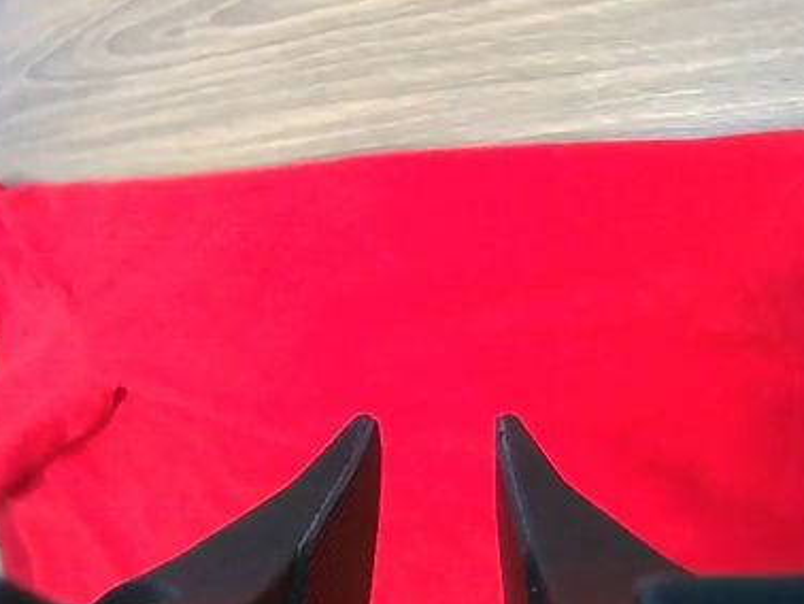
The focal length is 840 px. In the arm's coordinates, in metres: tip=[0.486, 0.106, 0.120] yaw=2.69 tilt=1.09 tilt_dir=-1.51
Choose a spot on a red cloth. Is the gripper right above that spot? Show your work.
Red cloth: pixel (662, 303)
Spot straight below the gripper: (707, 398)
Gap right in the picture ≈ -0.013 m
Gap up in the picture ≈ 0.026 m
Picture right, in the arm's axes = (cos(yaw), sin(yaw)) = (cos(2.69), sin(2.69)) = (-0.900, 0.436)
Picture up, in the arm's axes = (-sin(yaw), cos(yaw)) = (-0.436, -0.900)
Move = gap right × picture right + gap up × picture up = -0.013 × (-0.900, 0.436) + 0.026 × (-0.436, -0.900) = (0.000, -0.029) m
New position = tip + move = (0.486, 0.106) + (0.000, -0.029) = (0.486, 0.077) m
Distance to move = √(0.000² + (-0.029)²) = 0.029 m
Lined up (within 0.02 m)? 0.029 ≥ 0.02, so no
